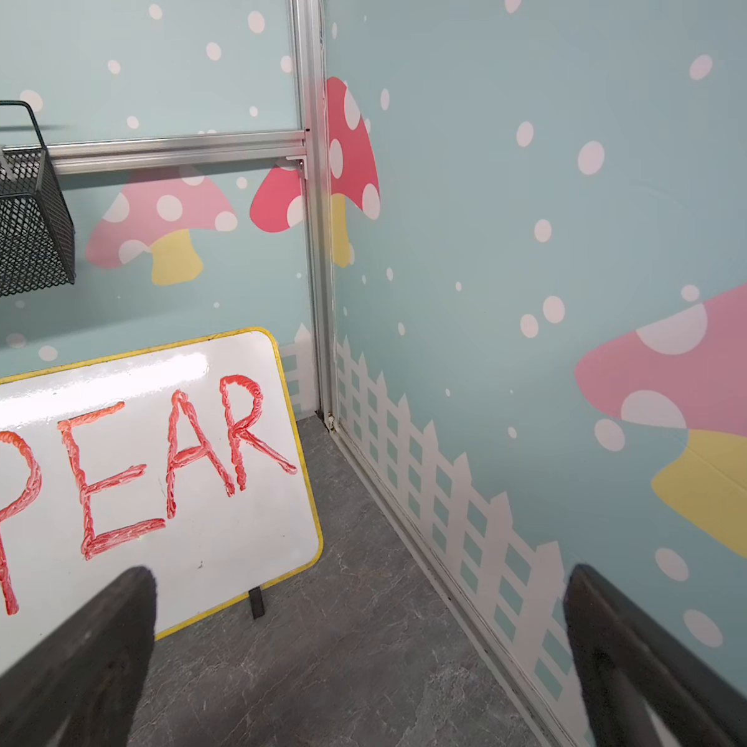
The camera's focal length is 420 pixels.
State the lateral offset of the whiteboard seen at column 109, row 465 with respect to the gripper tips. Answer: left 10.5 inches
How much more must the gripper move forward for its fingers to be level with the whiteboard? Answer: 11.1 inches
